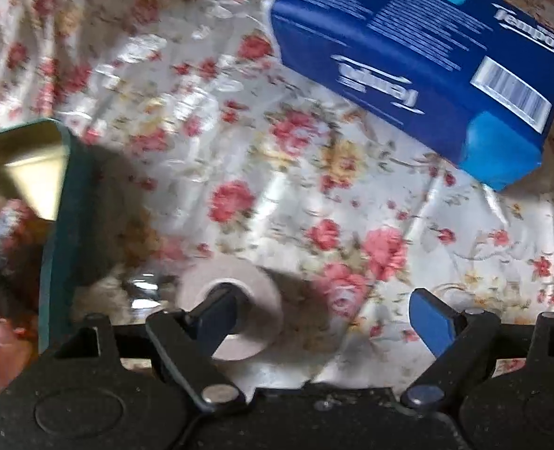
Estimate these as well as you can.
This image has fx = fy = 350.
Assess if the spot at 253,22 is at a larger distance from the camera than the spot at 389,244.
(1) No
(2) Yes
2
Distance of the spot at 85,119 from camera < 35 centimetres?
(1) No
(2) Yes
2
So how far away from us is the spot at 160,321 in this picture?
(1) 6.4 centimetres
(2) 12.7 centimetres
(3) 9.0 centimetres
3
Compute the depth of the spot at 171,48 in camera coordinates.
(1) 42.4 centimetres
(2) 11.6 centimetres
(3) 22.1 centimetres
(4) 6.1 centimetres
3
